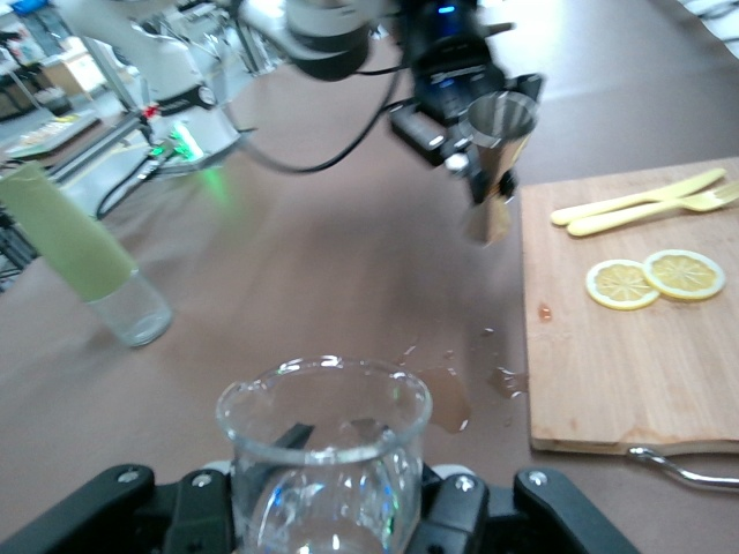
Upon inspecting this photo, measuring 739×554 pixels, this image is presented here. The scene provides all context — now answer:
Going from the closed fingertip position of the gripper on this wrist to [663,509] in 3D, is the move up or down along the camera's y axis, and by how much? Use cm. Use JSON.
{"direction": "down", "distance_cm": 8.1}

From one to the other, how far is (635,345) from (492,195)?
0.158 meters

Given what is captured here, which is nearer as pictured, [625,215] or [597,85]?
[625,215]

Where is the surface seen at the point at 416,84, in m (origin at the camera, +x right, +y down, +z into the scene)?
(0.037, -0.166, 0.381)

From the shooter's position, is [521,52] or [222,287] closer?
[222,287]

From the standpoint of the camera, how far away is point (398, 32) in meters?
0.393

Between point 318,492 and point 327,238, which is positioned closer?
point 318,492

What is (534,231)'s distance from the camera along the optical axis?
1.542 feet

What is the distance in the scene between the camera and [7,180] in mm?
428

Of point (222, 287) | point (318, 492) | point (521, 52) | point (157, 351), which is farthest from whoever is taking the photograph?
point (521, 52)

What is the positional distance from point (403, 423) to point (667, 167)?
484 millimetres

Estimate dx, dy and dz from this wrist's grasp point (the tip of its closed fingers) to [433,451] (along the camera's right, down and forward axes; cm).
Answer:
(5.7, 7.3, 17.8)

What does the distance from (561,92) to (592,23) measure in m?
0.349

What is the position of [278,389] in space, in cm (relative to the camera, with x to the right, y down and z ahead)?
(-3.4, 4.0, 16.4)

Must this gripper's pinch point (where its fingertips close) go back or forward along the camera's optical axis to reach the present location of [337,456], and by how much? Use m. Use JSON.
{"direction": "back", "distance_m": 0.063}

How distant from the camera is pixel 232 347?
0.505 metres

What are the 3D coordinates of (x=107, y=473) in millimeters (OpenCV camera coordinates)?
(-61, 45, 102)

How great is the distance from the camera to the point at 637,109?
2.065 feet

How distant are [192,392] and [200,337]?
86 millimetres

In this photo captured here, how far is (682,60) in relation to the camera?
0.695 meters

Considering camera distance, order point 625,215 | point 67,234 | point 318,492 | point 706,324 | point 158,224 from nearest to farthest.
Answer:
point 318,492, point 706,324, point 625,215, point 67,234, point 158,224

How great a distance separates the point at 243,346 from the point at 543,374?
0.319m

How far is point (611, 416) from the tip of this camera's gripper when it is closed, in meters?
0.225

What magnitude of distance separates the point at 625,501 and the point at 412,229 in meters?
0.376

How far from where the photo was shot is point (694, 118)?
570mm

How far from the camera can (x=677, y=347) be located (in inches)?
12.83

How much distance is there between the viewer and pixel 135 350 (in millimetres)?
558
